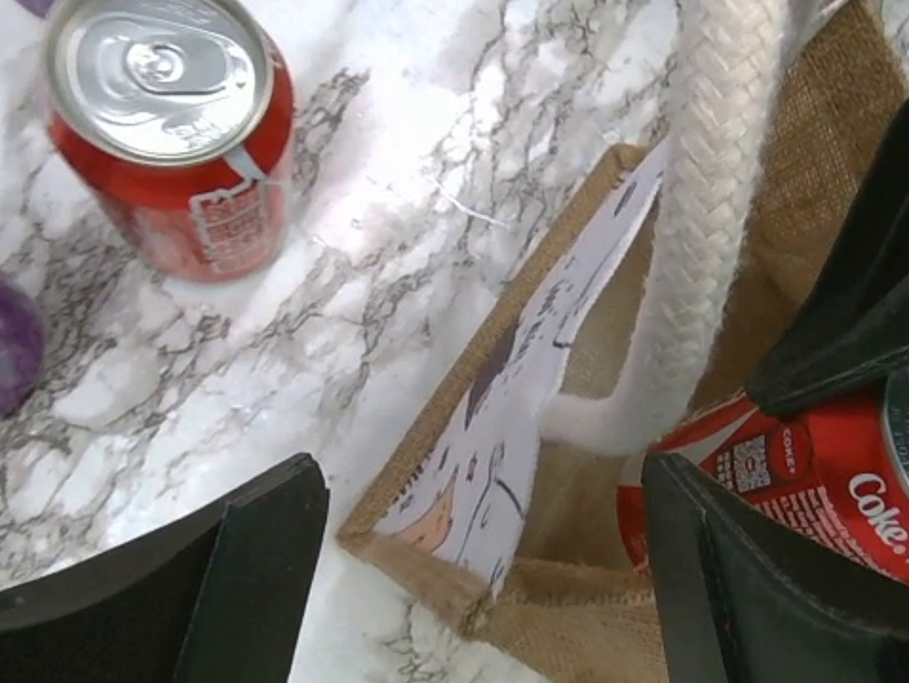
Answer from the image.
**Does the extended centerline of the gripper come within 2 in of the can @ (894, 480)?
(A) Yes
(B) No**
B

